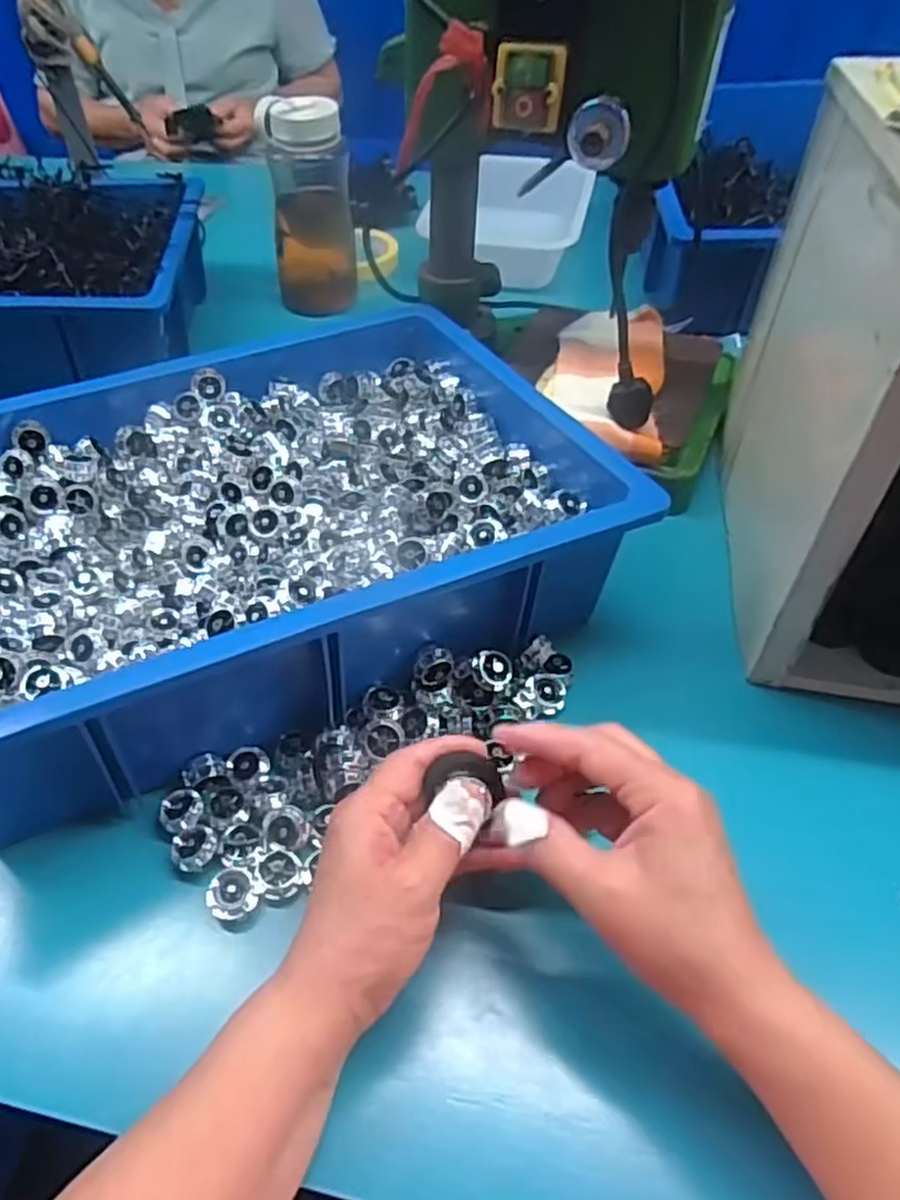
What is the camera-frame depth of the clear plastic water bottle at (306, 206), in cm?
79.6
